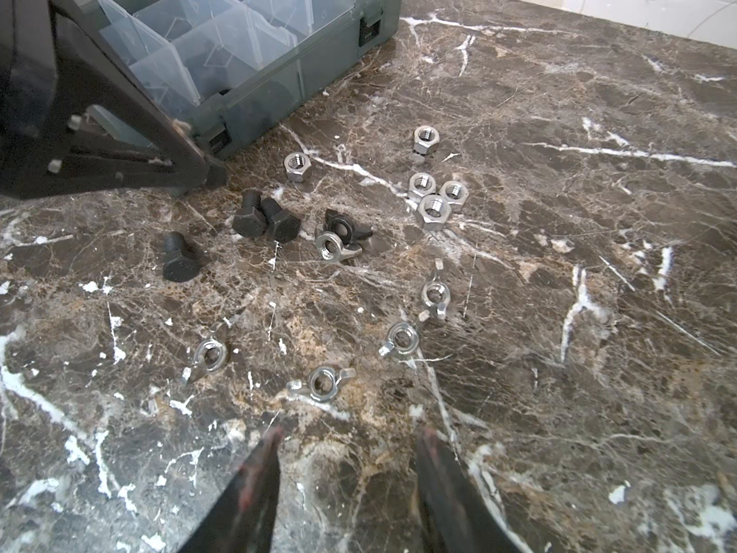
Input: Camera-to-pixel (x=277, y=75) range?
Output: approximately 244 millimetres
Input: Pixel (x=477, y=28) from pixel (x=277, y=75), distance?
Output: approximately 250 millimetres
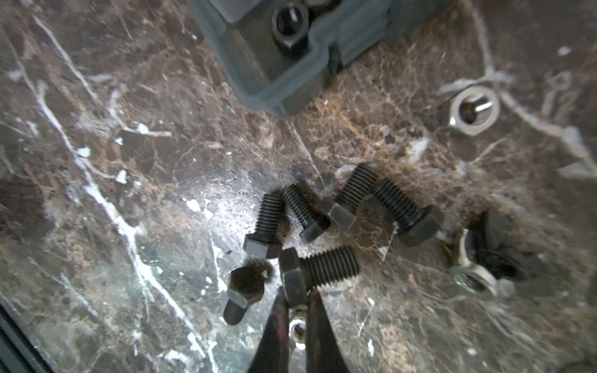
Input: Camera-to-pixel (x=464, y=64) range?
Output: approximately 110 millimetres
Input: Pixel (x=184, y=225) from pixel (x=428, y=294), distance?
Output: approximately 165 millimetres
